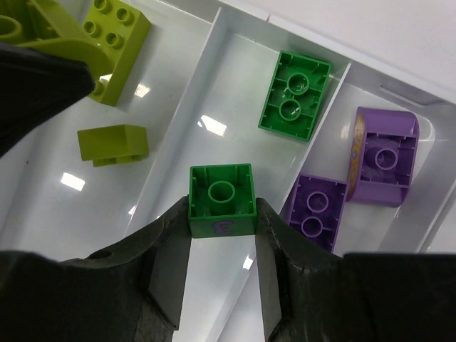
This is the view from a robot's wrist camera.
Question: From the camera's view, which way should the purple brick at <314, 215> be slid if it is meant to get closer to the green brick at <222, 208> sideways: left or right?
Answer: left

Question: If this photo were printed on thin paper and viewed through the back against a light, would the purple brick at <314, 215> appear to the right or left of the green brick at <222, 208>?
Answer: left

